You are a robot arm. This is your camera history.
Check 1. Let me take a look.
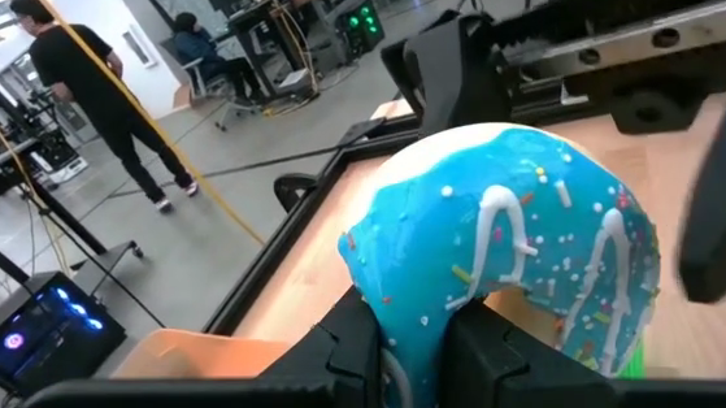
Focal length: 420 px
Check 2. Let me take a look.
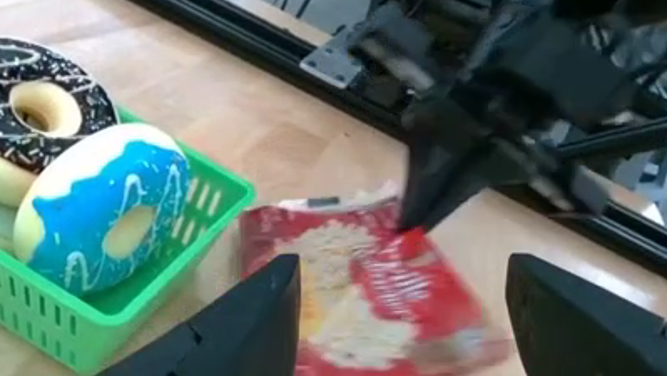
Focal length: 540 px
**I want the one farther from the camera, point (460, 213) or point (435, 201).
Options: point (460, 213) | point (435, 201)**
point (460, 213)

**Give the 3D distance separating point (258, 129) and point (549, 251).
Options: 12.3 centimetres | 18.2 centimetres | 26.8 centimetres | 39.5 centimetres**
26.8 centimetres

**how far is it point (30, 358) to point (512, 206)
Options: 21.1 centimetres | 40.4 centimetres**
40.4 centimetres

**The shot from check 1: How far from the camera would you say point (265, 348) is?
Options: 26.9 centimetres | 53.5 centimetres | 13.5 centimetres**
26.9 centimetres

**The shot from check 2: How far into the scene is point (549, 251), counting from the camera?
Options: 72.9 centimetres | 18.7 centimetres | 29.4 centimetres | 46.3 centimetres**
46.3 centimetres

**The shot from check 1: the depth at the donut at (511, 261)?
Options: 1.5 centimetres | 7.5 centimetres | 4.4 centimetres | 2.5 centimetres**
7.5 centimetres

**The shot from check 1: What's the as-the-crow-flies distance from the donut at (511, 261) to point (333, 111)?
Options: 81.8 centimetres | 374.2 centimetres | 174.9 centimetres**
374.2 centimetres

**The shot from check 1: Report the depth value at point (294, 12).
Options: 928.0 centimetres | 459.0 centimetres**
459.0 centimetres

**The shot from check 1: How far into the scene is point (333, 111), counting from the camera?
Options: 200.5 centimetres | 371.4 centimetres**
371.4 centimetres

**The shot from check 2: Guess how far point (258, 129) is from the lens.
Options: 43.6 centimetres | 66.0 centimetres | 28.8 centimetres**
43.6 centimetres

